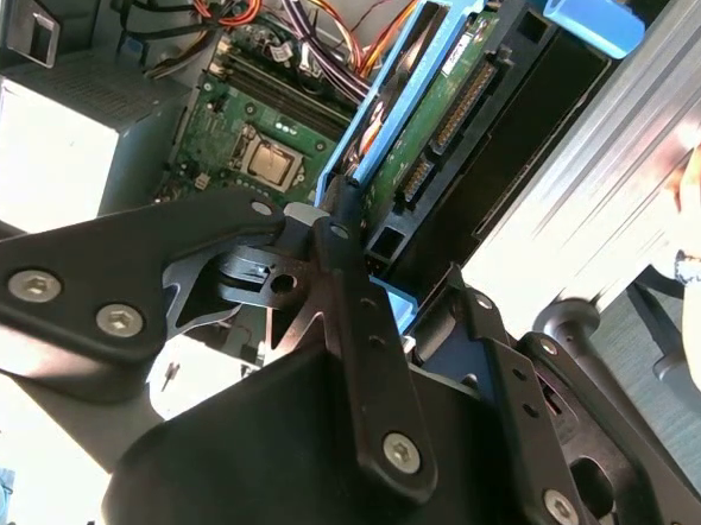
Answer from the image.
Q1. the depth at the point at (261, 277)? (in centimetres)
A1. approx. 11.4 cm

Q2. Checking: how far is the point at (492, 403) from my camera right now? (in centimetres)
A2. approx. 8.8 cm

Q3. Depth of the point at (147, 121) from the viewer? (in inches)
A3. approx. 14.4 in

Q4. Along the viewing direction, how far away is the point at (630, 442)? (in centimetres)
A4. approx. 9.8 cm

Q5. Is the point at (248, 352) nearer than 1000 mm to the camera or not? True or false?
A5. true

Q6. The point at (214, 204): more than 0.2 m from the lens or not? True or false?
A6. false

